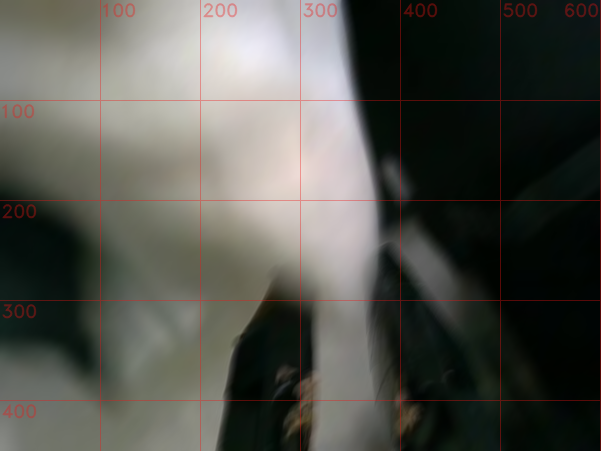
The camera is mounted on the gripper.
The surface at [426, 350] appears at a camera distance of 69 mm.
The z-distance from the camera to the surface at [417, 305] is 77 mm.
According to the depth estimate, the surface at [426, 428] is 61 mm from the camera.
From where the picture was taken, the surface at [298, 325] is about 78 mm away.
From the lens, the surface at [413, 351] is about 69 mm away.
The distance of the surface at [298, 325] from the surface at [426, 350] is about 25 mm.
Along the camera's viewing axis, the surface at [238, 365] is 70 mm out.
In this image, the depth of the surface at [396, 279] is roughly 86 mm.
